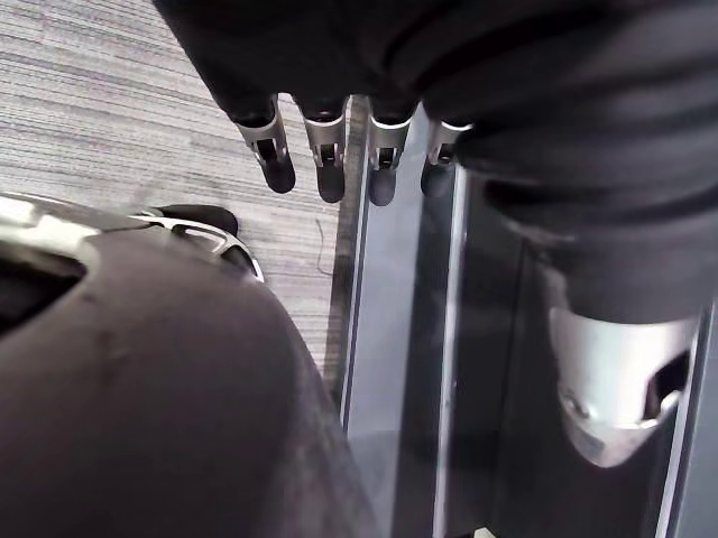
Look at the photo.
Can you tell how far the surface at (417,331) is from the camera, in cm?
58.0cm from the camera.
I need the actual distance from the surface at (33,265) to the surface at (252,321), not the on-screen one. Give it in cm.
14.3cm or so.
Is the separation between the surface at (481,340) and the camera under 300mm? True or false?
false
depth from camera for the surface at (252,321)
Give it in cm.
About 12.2cm.
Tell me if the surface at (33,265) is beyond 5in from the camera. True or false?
true
